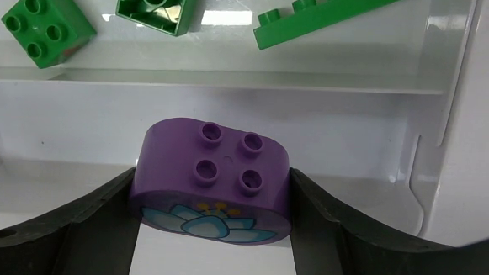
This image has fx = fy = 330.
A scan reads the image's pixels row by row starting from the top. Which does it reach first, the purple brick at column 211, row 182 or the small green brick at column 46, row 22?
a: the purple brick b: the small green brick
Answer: b
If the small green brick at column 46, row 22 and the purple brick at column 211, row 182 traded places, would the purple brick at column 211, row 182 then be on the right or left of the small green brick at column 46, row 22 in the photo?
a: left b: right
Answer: a
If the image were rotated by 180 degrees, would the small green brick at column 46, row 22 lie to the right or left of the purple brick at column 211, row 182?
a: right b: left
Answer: a
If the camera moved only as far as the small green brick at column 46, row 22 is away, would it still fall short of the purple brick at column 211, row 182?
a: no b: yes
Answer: a
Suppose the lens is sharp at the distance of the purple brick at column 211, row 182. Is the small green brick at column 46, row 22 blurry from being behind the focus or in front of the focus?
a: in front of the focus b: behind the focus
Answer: b
